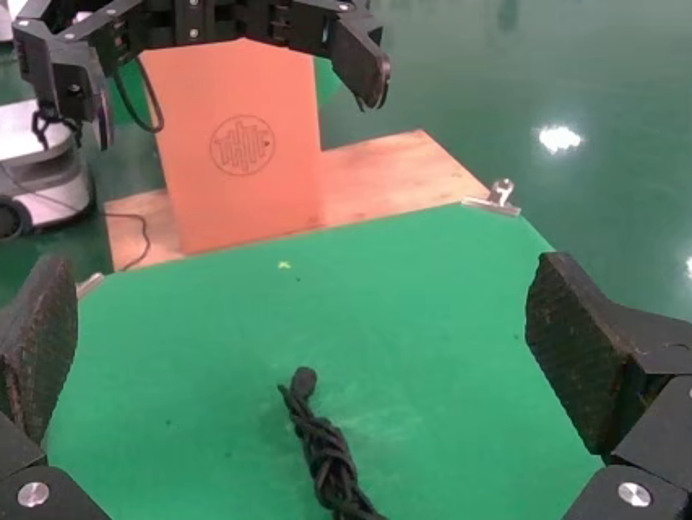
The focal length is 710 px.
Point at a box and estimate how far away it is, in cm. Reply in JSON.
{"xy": [234, 86], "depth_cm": 139.8}
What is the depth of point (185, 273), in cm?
80.9
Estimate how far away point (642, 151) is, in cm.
168.0
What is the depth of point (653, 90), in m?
1.913
